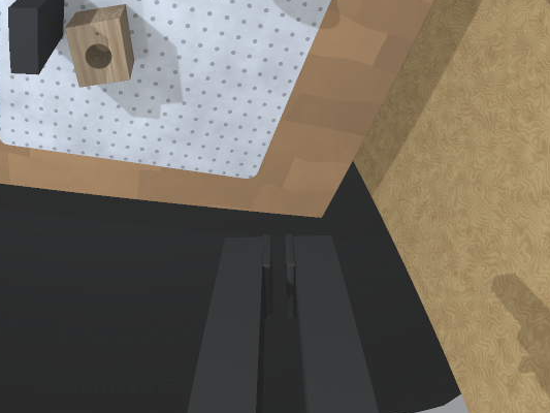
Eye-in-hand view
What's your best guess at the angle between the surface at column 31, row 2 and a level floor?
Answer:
90 deg.
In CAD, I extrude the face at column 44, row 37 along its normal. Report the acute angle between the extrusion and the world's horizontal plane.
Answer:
0 deg.
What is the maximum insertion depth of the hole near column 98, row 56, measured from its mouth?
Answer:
5 centimetres.
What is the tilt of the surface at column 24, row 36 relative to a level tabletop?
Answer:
0 deg.
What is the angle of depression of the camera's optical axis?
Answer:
43 deg.
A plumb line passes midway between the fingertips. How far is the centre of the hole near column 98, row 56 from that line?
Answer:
14 centimetres.
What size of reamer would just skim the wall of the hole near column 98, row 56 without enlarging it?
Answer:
3 centimetres.
